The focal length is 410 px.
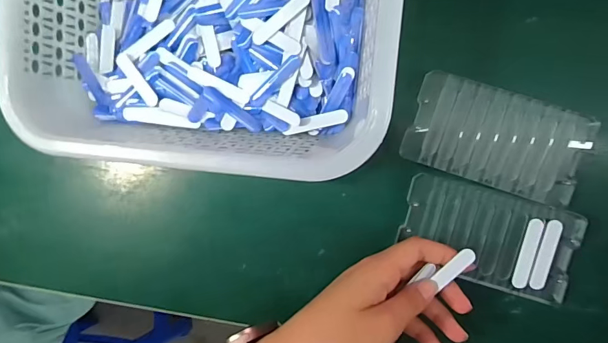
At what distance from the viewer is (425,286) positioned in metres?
0.28

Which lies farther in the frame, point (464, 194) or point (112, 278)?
point (112, 278)

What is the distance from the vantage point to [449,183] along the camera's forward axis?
0.29 metres

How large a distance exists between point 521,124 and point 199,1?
25.7 cm

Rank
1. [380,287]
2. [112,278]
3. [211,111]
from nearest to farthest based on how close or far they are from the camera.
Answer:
[380,287] → [211,111] → [112,278]

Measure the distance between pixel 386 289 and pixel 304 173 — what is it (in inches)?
3.60

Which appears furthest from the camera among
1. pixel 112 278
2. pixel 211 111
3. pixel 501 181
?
pixel 112 278

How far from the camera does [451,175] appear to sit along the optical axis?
0.29 meters

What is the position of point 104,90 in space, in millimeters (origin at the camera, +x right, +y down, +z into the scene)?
(-154, -63, 329)

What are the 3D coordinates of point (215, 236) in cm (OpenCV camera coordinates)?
(-7.5, 5.6, 35.4)

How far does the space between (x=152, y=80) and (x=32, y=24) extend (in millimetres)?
84

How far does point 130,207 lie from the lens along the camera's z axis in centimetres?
37.2

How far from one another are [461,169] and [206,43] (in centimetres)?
21.7

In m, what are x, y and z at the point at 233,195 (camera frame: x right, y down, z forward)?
(-0.059, 0.020, 0.349)

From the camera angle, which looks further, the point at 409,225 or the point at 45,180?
the point at 45,180

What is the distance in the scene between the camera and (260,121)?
321 mm

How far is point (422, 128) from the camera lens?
0.971 ft

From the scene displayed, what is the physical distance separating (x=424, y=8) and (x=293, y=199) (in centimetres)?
18.0

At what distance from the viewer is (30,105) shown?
0.29 metres

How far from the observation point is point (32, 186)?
0.39 meters

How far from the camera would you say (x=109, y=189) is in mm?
372

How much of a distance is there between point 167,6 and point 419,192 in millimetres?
243

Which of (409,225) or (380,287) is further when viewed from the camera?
(409,225)
